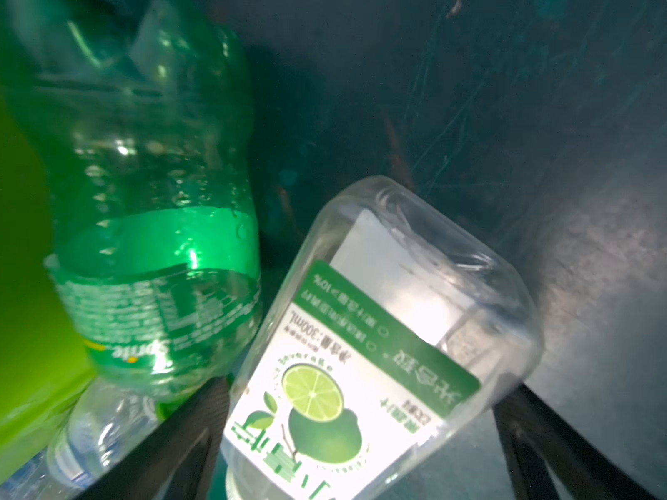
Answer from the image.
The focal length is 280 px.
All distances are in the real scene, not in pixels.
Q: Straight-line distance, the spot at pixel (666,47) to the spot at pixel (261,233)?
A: Best guess: 143 millimetres.
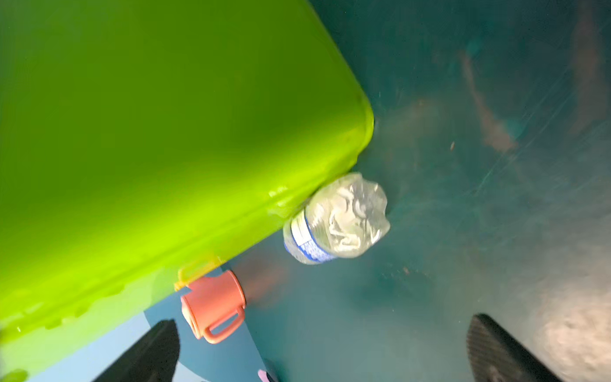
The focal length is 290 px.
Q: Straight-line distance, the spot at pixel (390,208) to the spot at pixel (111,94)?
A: Best guess: 199 millimetres.
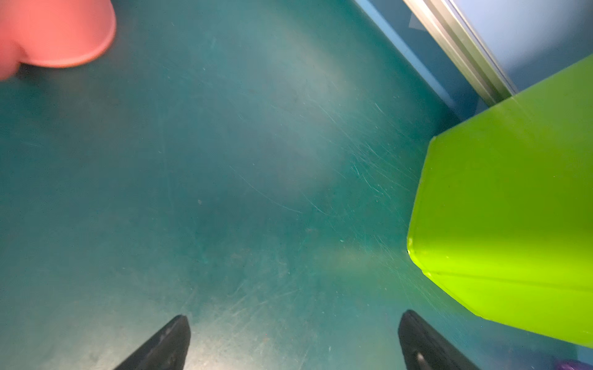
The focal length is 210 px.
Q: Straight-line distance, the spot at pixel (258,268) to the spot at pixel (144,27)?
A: Best guess: 228 millimetres.
